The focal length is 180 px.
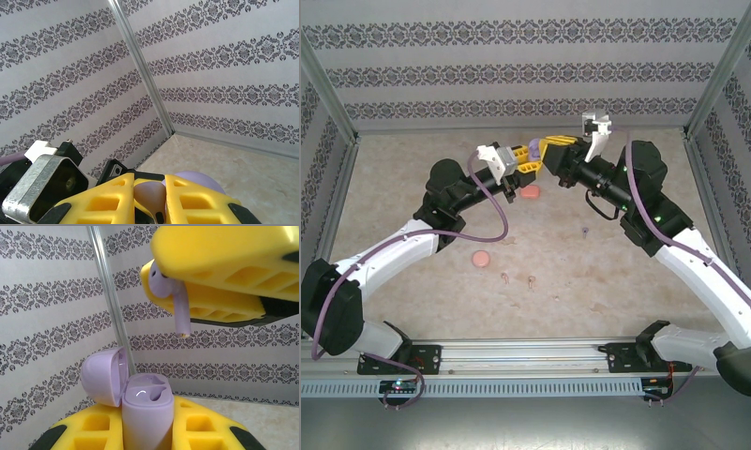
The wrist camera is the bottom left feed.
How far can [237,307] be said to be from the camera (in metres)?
0.09

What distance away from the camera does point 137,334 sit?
791 millimetres

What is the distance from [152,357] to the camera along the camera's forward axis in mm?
800

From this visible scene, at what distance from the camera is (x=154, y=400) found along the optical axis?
7.1cm

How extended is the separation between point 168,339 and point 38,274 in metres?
0.49

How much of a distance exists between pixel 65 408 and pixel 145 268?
61.4 cm

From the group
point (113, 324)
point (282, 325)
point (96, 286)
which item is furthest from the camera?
point (113, 324)

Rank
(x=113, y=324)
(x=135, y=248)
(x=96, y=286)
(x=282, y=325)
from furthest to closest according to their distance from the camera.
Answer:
1. (x=113, y=324)
2. (x=96, y=286)
3. (x=135, y=248)
4. (x=282, y=325)

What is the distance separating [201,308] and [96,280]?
0.71 meters

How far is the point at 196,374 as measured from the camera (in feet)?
2.39

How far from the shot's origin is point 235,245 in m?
0.05

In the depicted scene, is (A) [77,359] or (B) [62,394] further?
(A) [77,359]

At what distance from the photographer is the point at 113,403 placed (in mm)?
67

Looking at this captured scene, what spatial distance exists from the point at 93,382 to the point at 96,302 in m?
0.70

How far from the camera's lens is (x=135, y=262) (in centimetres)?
68.3

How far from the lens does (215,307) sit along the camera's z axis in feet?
0.27

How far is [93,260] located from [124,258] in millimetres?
127

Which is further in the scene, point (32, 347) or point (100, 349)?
point (100, 349)

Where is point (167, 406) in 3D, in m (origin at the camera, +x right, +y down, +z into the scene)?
(0.007, 0.023, 0.064)

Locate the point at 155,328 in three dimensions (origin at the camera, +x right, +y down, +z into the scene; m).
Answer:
(0.038, -0.047, 0.741)

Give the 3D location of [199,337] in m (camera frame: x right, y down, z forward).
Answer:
(0.195, -0.007, 0.672)

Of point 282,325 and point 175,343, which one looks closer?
point 282,325

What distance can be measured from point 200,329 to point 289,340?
0.26 meters
